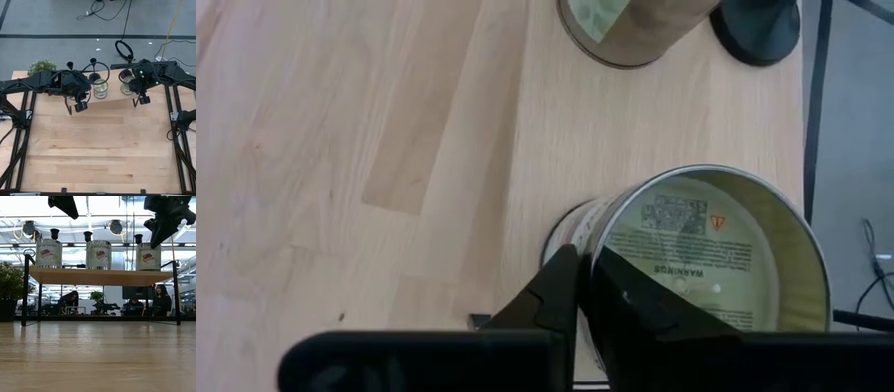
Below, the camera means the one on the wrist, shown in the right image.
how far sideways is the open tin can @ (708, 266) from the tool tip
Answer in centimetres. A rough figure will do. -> 5 right
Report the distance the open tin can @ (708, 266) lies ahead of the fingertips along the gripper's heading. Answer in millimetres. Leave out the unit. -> 13
